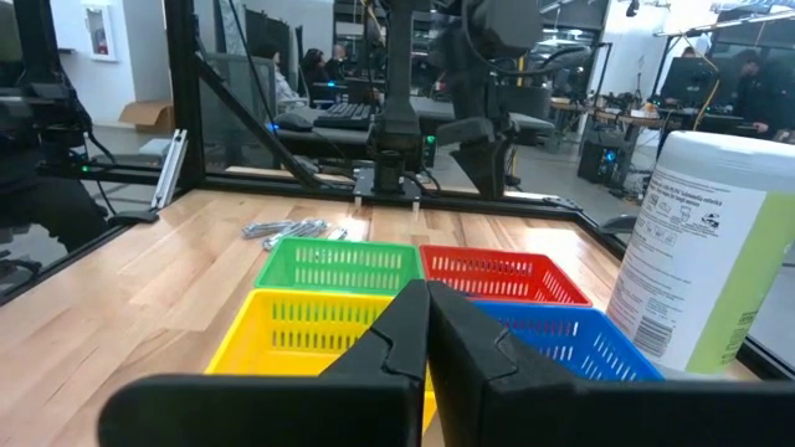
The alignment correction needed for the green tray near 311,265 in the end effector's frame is 10.4 cm to the left and 14.2 cm down.
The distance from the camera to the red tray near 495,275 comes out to 46.4 cm.
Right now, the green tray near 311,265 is 35.5 cm from the gripper tips.
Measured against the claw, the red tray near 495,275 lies right.
